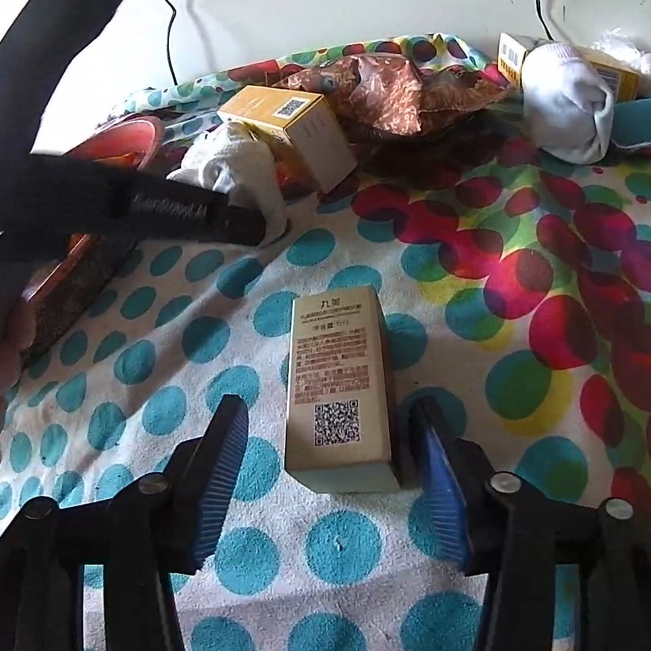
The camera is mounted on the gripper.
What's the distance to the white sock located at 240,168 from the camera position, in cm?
16.9 centimeters

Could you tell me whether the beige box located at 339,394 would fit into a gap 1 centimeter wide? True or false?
false

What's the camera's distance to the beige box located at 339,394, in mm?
112 millimeters

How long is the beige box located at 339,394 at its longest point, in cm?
6.5 centimeters

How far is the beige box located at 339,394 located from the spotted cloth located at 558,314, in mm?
85 millimeters

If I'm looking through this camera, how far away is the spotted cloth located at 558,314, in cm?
12.9 centimeters

